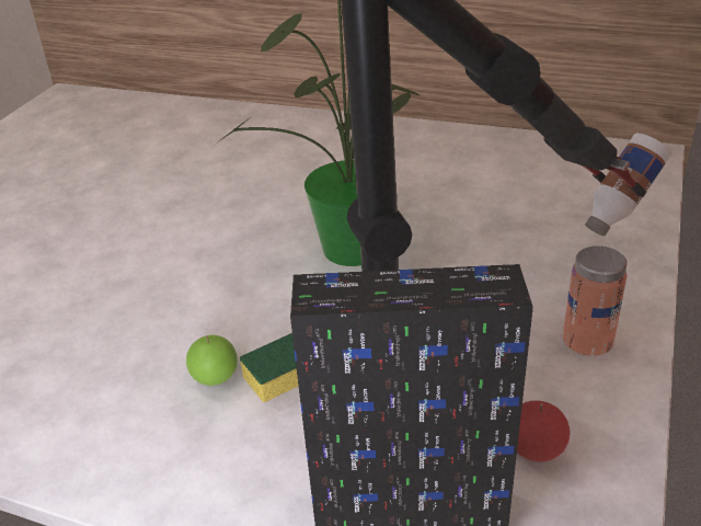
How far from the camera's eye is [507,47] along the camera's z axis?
893 millimetres

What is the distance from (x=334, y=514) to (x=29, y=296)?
2.041 ft

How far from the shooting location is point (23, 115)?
1.672m

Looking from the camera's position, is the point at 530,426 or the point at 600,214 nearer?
the point at 530,426

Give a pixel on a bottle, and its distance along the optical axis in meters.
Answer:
[618,191], 1.052 meters

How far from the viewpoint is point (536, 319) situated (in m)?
1.057

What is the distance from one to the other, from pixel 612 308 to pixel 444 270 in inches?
14.33

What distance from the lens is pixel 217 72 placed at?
1.647 metres

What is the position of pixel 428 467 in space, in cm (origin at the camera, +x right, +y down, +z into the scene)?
(7.2, 18.8, 73.8)

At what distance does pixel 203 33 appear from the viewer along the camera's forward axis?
5.262 ft

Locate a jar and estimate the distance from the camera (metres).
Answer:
[595,300], 0.941 metres

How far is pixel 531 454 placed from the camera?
2.759ft

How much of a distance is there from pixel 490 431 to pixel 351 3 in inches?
17.15

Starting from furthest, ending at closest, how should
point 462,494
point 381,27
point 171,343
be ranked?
point 171,343
point 381,27
point 462,494

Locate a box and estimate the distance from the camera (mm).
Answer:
(412, 392), 681 mm

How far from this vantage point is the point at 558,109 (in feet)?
3.124

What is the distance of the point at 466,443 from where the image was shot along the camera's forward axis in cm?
71.9

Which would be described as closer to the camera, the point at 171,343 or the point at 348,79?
the point at 348,79

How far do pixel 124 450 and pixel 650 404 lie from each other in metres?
0.604

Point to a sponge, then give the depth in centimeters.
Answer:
[271,368], 94.9 centimeters

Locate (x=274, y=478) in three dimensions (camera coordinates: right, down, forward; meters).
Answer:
(-0.083, 0.234, 0.862)
